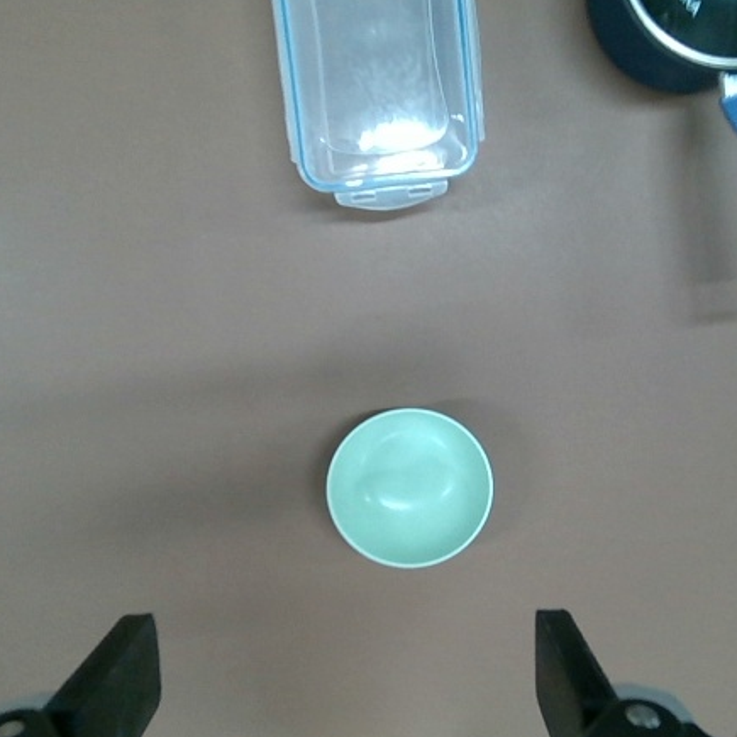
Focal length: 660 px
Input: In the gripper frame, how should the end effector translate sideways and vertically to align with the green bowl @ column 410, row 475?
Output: right by 32 mm, then down by 66 mm
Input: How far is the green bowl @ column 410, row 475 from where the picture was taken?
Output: around 574 mm
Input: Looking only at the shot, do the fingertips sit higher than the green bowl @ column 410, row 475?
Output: no
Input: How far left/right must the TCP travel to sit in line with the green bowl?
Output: right by 32 mm
